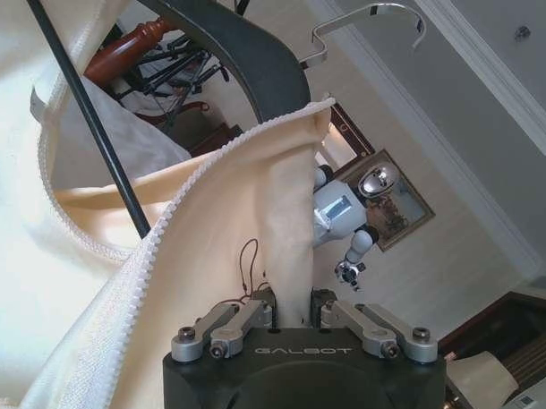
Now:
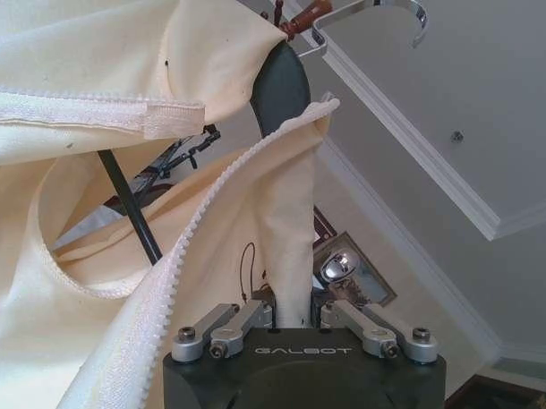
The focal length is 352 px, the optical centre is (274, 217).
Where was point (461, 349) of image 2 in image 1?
[498, 267]
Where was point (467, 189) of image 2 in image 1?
[526, 97]
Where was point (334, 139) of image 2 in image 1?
[375, 46]
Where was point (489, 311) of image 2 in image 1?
[533, 231]
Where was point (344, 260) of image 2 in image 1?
[383, 175]
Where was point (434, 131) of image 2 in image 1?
[495, 28]
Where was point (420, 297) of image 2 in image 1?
[459, 216]
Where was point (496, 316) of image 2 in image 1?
[540, 235]
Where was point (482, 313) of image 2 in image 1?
[525, 233]
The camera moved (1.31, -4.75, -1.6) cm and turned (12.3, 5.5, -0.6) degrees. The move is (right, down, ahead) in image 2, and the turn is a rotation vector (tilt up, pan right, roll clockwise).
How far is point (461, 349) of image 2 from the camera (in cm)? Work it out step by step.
Match in image 1: (498, 267)
Lens distortion: small
Corrected for the turn = (498, 267) rotated by (-12.3, -5.5, 0.6) degrees = (463, 345)
Disparity in y = 345 - 349 = -4 px, too small to triangulate
Depth: about 326.1 cm
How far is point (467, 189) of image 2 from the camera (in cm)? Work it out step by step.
Match in image 1: (526, 97)
Lens distortion: small
Corrected for the turn = (526, 97) rotated by (-12.3, -5.5, 0.6) degrees = (469, 183)
Disparity in y = 183 - 189 = -6 px, too small to triangulate
Depth: about 262.2 cm
